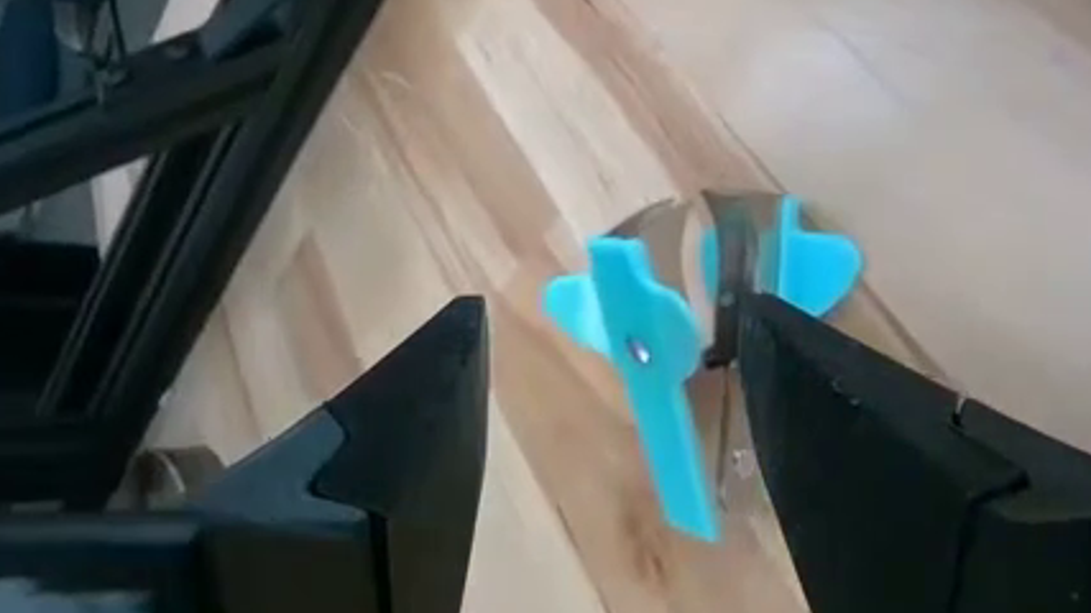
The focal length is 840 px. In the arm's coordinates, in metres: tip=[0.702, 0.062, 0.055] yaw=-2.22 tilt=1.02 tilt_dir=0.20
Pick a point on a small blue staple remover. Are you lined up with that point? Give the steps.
Small blue staple remover: pixel (673, 353)
Spot straight below the gripper: (715, 347)
Gap right in the picture ~ -0.007 m
Gap up in the picture ~ 0.000 m
Picture right, in the arm's axes = (cos(yaw), sin(yaw)) = (cos(-2.22), sin(-2.22)) = (-0.605, -0.797)
Picture up, in the arm's axes = (-sin(yaw), cos(yaw)) = (0.797, -0.605)
Move = gap right * picture right + gap up * picture up = -0.007 * (-0.605, -0.797) + 0.000 * (0.797, -0.605) = (0.004, 0.006) m
Goal = tip + move = (0.702, 0.062) + (0.004, 0.006) = (0.706, 0.068) m
Length of the move = sqrt(0.004**2 + 0.006**2) = 0.007 m
Lined up (within 0.02 m)? 0.007 < 0.02, so yes
